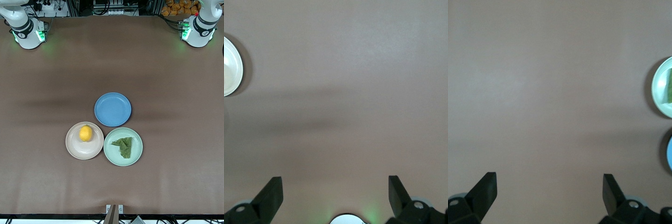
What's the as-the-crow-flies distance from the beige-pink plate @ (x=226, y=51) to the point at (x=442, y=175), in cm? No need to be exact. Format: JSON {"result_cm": 81}
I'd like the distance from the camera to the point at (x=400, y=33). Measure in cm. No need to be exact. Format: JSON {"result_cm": 51}
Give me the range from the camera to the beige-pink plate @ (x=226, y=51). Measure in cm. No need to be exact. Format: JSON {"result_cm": 56}
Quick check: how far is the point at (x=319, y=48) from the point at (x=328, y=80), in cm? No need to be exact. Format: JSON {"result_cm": 10}
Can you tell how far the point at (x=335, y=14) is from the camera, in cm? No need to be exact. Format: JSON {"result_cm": 51}
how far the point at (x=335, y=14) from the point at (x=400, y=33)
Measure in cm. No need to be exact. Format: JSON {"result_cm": 19}
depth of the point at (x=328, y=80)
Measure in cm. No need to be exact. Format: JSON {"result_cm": 56}
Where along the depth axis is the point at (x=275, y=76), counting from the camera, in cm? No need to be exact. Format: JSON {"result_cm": 57}
